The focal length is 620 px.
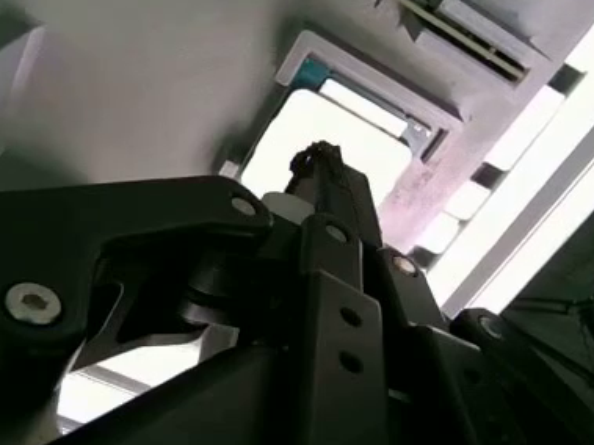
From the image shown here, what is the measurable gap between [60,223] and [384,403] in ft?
0.172

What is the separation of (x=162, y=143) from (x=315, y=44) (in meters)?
0.064

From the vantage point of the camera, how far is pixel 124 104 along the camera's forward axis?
0.200 meters

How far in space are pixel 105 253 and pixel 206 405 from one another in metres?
0.029

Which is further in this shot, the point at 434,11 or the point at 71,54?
the point at 71,54

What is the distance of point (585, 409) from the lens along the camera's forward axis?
0.359 ft

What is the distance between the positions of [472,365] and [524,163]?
135mm

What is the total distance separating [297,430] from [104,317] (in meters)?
0.043

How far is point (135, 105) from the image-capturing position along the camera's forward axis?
0.200 metres

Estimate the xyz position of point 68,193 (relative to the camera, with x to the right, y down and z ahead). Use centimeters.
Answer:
(-3.6, -0.5, 9.7)

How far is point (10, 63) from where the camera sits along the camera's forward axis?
180 mm

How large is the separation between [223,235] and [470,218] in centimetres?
14.1

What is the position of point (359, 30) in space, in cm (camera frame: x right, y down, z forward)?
(1.9, -5.7, 18.7)

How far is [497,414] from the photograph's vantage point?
0.089 m

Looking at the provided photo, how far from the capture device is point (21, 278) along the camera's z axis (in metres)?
0.077

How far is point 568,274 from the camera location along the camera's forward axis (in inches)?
49.42

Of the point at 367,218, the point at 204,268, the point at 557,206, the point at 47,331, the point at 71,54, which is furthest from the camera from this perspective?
the point at 557,206

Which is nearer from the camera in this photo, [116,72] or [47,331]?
[47,331]

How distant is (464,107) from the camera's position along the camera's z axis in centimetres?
19.7

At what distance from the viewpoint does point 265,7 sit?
7.24 inches

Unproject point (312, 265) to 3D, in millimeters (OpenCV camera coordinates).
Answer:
(3, 7, 108)

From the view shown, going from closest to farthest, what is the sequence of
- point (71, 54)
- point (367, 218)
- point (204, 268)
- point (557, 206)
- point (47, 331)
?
1. point (47, 331)
2. point (204, 268)
3. point (367, 218)
4. point (71, 54)
5. point (557, 206)

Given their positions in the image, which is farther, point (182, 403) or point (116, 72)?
point (116, 72)
